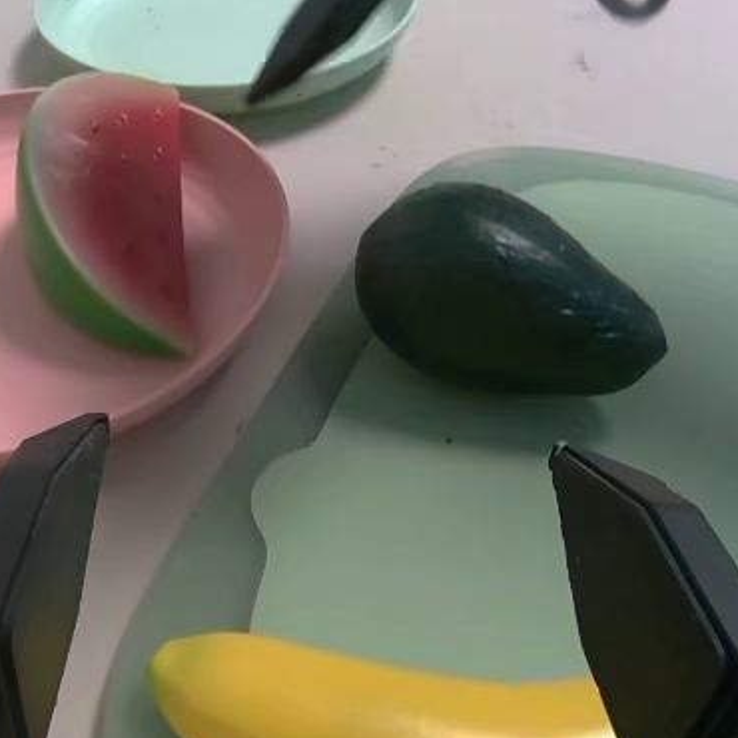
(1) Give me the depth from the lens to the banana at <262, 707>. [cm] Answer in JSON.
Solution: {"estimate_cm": 16.6}
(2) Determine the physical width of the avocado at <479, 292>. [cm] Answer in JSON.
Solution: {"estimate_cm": 5.7}
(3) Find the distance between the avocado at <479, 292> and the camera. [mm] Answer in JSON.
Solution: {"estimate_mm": 231}
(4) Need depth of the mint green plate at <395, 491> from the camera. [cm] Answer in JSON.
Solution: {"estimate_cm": 24.3}
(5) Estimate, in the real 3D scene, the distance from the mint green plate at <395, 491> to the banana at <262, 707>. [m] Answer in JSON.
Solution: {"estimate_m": 0.096}
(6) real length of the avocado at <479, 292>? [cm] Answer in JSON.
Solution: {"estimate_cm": 8.6}
